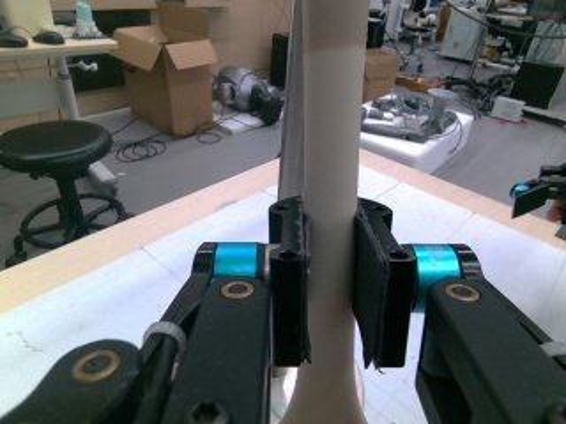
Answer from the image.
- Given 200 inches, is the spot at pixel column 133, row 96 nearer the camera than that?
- yes
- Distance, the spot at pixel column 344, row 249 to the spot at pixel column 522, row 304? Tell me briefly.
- Straight line: 16.5 inches.
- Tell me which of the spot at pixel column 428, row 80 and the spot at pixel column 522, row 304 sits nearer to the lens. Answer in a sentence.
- The spot at pixel column 522, row 304 is the nearer one.
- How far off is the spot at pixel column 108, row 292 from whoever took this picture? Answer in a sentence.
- It's roughly 15.6 inches from the lens.
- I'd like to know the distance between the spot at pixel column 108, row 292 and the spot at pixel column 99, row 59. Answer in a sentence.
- I'd say 95.5 inches.
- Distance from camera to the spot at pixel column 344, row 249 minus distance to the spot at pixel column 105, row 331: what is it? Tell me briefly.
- Just about -10.2 inches.
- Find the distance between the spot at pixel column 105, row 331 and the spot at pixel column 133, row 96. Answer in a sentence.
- That's roughly 93.6 inches.
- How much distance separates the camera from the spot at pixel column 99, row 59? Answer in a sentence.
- That's 93.6 inches.
